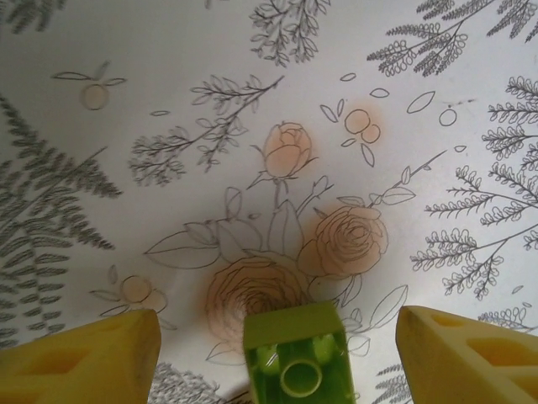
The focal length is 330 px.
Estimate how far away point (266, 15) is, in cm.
10.5
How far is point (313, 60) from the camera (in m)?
0.108
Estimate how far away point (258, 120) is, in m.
0.110
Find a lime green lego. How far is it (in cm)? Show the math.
Location: (296, 353)
Opposite edges: (247, 366), (347, 351)
Apparent size = sqrt((347 - 247)^2 + (366 - 351)^2) = 101 px
Actual size ≈ 3.1 cm
Distance from the camera = focal length * actual size / apparent size = 330 * 3.1 / 101 = 10.1 cm
